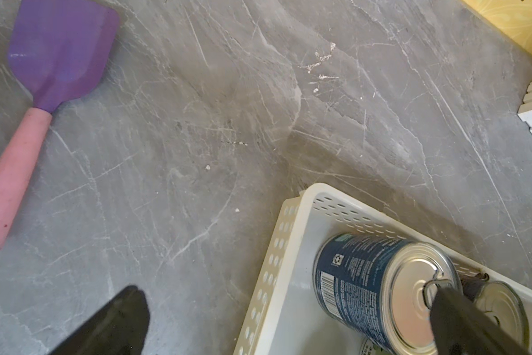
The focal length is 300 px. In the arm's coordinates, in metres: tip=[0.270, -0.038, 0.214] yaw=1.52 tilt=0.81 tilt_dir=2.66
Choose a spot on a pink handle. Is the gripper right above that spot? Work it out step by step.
Pink handle: at (8, 181)
Going straight down, the gripper lands at: (195, 245)
Error right in the picture ≈ -0.140 m
Error up in the picture ≈ 0.049 m
Picture right, in the arm's axes = (cos(yaw), sin(yaw)) = (cos(1.52), sin(1.52)) = (0.051, 0.999)
Picture up, in the arm's axes = (-sin(yaw), cos(yaw)) = (-0.999, 0.051)
Move = error right * picture right + error up * picture up = -0.140 * (0.051, 0.999) + 0.049 * (-0.999, 0.051) = (-0.056, -0.137) m
New position = tip + move = (0.270, -0.038) + (-0.056, -0.137) = (0.214, -0.175) m
Distance to move = sqrt((-0.056)^2 + (-0.137)^2) = 0.148 m
Lined up (within 0.02 m)? 0.148 >= 0.02, so no
